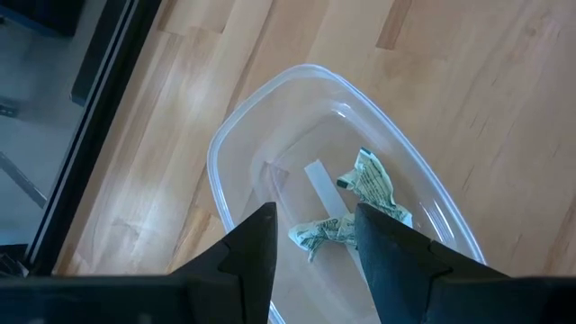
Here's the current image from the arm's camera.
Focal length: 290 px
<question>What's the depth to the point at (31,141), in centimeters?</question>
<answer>Approximately 189.8 cm</answer>
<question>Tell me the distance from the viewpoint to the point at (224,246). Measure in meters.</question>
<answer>Approximately 0.071 m</answer>
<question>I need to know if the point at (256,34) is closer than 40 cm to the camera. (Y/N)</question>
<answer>Y</answer>
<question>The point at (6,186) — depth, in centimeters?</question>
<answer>Approximately 195.4 cm</answer>
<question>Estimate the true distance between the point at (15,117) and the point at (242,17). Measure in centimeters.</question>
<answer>Approximately 261.5 cm</answer>
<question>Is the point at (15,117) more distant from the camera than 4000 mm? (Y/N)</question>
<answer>N</answer>
